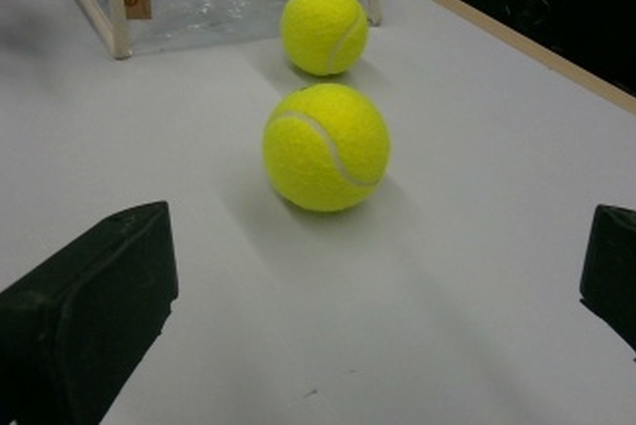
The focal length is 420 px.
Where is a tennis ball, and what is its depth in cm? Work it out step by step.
Position in the image: (326, 148)
Edges: (262, 147), (388, 147)
Apparent span = 388 - 262 = 126 px
Actual span ~ 6.2 cm
Distance = focal length * actual span / apparent span = 420 * 6.2 / 126 = 20.7 cm
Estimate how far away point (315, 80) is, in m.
0.334
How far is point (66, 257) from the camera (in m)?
0.065
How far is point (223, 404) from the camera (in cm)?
15.9
